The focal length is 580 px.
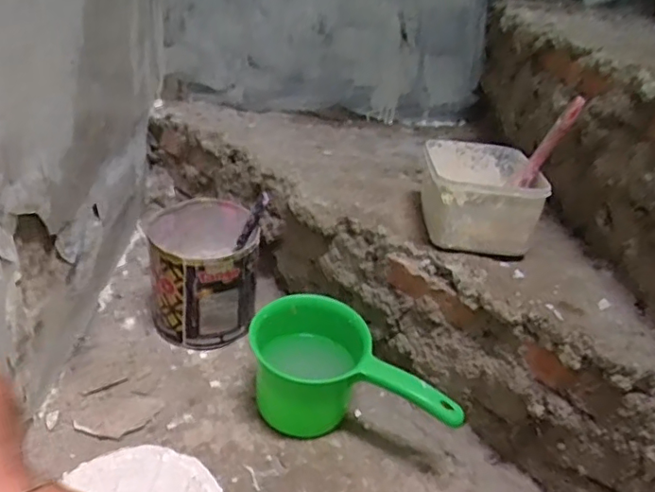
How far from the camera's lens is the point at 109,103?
80.5 centimetres

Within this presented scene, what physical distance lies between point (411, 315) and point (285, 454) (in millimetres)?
217

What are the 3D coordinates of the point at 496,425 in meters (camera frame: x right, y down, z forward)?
(0.189, 0.201, 0.652)

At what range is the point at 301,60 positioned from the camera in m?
1.026

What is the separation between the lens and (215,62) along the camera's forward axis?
102.2cm

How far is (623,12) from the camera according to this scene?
0.994m

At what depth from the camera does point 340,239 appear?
2.460ft

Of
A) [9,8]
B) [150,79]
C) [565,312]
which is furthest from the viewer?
[150,79]

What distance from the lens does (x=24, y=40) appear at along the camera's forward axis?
0.549 meters

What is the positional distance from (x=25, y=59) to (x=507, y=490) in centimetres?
66.3

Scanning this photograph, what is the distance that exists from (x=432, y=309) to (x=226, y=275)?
10.22 inches

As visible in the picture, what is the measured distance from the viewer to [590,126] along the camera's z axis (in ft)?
2.271

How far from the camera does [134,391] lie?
2.350 ft

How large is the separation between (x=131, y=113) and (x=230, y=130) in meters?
0.152

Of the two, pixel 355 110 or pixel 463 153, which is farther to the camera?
pixel 355 110

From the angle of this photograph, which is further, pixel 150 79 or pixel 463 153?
pixel 150 79

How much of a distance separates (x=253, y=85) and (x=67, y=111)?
17.11 inches

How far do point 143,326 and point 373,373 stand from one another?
366mm

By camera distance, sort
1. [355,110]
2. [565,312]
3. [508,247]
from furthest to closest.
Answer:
[355,110]
[508,247]
[565,312]

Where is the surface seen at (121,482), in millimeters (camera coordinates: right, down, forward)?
(-216, 247, 610)

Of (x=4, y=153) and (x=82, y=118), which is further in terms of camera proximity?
(x=82, y=118)

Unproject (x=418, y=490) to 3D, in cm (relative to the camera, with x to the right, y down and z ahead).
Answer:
(10.0, 26.9, 64.3)

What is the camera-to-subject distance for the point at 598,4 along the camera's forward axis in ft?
3.272
